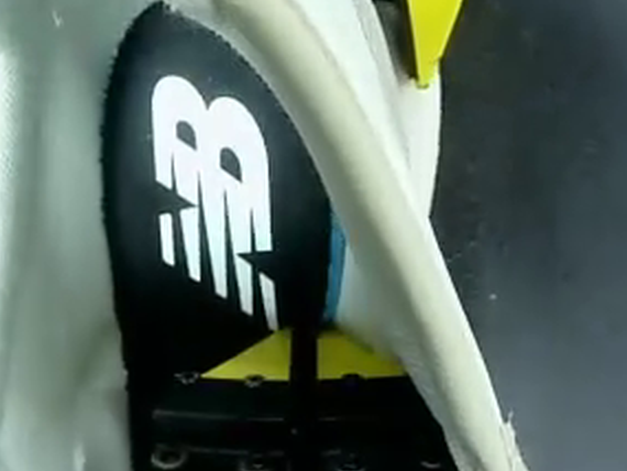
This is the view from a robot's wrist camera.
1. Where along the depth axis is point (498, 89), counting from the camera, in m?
Approximately 0.114 m.
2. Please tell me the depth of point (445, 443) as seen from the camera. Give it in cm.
Approximately 7.4 cm.
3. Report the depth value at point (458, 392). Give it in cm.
Approximately 7.1 cm.
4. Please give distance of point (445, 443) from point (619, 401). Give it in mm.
Approximately 87 mm.
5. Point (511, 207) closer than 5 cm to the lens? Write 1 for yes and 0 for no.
0
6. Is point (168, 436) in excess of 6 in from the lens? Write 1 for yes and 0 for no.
0
